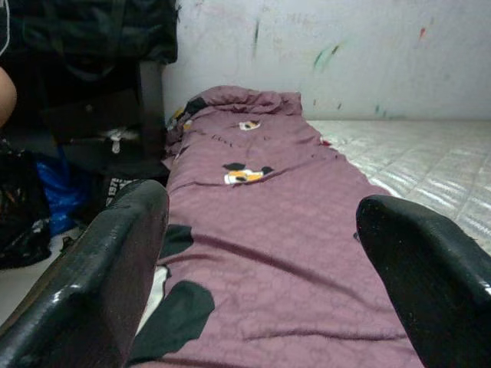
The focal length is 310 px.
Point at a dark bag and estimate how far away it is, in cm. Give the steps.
Pixel: (24, 211)
Edge pixels: (25, 152), (25, 265)
Apparent size = 265 - 152 = 113 px
True size ≈ 36.8 cm
Depth = focal length * true size / apparent size = 310 * 36.8 / 113 = 101.0 cm
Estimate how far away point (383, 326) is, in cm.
29.4
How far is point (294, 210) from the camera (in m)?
0.529
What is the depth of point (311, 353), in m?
0.261
